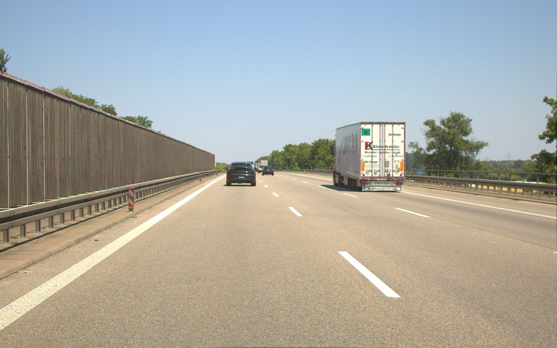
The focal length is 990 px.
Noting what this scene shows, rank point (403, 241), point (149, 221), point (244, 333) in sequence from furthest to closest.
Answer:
1. point (149, 221)
2. point (403, 241)
3. point (244, 333)

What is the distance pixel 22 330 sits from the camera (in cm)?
896

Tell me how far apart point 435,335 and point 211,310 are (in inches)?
98.8

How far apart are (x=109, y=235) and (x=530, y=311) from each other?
11551 millimetres

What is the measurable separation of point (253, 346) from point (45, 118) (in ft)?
58.7

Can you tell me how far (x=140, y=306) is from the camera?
10.5 meters

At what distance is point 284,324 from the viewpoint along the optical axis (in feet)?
31.0

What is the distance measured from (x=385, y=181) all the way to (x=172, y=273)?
42407 mm

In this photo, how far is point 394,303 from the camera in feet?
35.6

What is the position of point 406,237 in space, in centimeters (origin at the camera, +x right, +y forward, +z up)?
(270, 2071, -138)

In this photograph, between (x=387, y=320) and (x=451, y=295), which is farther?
(x=451, y=295)

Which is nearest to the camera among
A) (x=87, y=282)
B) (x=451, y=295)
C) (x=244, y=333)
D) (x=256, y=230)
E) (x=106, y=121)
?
(x=244, y=333)

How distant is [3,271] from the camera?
1304cm

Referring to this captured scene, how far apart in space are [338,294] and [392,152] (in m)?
44.0

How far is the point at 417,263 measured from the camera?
50.2 feet

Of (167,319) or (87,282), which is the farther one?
(87,282)

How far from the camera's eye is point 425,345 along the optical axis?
8500 mm

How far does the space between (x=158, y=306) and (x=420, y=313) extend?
9.07 ft

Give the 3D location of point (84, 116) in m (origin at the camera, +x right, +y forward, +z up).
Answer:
(-5.96, 30.82, 1.65)

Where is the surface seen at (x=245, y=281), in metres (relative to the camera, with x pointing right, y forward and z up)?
(-0.40, 12.89, -1.43)

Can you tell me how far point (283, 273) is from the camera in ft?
45.5

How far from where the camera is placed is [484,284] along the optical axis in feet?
41.8

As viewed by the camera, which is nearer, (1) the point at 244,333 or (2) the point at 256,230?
(1) the point at 244,333
